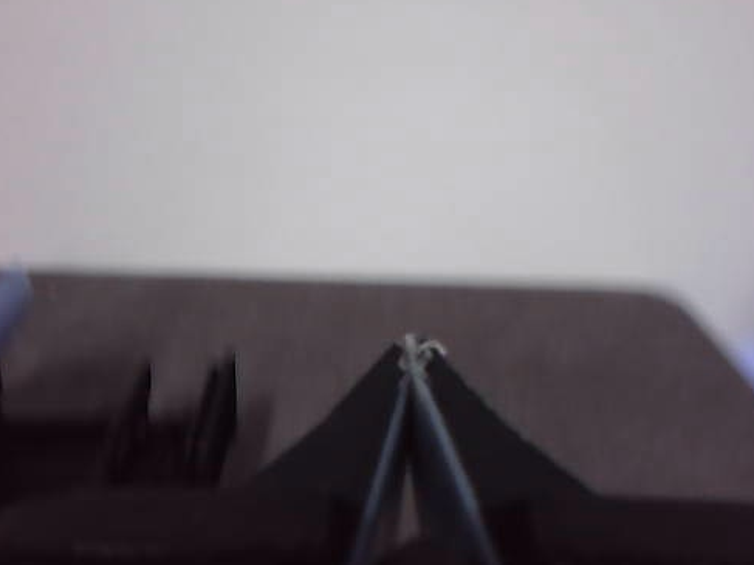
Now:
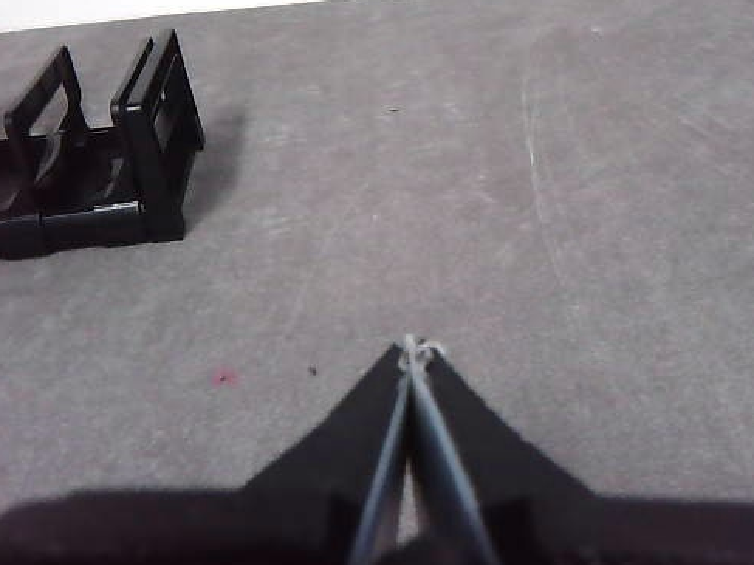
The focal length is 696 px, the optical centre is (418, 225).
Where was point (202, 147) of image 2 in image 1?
[235, 442]
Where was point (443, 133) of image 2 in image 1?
hidden
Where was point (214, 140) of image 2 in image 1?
[245, 432]
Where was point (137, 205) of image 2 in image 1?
hidden
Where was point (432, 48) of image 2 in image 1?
hidden
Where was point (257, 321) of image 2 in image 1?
out of view
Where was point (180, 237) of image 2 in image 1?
hidden
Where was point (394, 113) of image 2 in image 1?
hidden
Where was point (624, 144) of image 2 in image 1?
hidden
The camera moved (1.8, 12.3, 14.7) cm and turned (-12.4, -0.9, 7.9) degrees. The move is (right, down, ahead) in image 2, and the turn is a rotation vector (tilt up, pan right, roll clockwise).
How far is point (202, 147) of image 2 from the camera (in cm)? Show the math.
Same point in image 1: (235, 442)
Lens distortion: small
Corrected for the turn = (235, 442) rotated by (12.4, 0.9, -7.9) degrees = (275, 306)
Disparity in y = 306 - 147 = 159 px
Pixels from centre = 306 - 225 = 81 px
Depth = (focal length * move down - pixels from centre * move ahead) / disparity = (696 * 12.3 - 81 * 14.7) / 159 = (8560.8 - 1190.7) / 159 = 7370.1 / 159 = 46.4 cm
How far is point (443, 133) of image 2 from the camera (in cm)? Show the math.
Same point in image 1: hidden, so can't triangulate
Depth ≈ 45.7 cm
